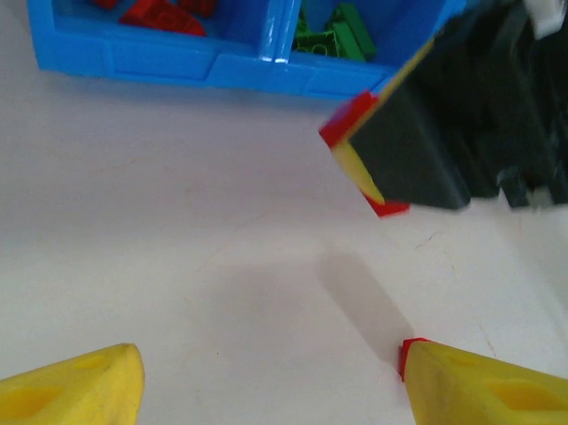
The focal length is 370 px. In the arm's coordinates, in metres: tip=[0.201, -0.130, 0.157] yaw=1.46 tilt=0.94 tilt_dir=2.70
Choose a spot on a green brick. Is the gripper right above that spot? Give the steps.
Green brick: pixel (345, 13)
Going straight down, the gripper lands at: (173, 378)
Error right in the image ≈ 0.130 m
Error up in the image ≈ 0.333 m
Image right, in the arm's axes = (cos(yaw), sin(yaw)) = (cos(1.46), sin(1.46)) = (0.111, 0.994)
Image up, in the arm's axes = (-sin(yaw), cos(yaw)) = (-0.994, 0.111)
Move = error right × image right + error up × image up = 0.130 × (0.111, 0.994) + 0.333 × (-0.994, 0.111) = (-0.317, 0.166) m
New position = tip + move = (0.201, -0.130) + (-0.317, 0.166) = (-0.116, 0.036) m
Distance to move = √((-0.317)² + 0.166²) = 0.358 m
Lined up (within 0.02 m)? 0.358 ≥ 0.02, so no
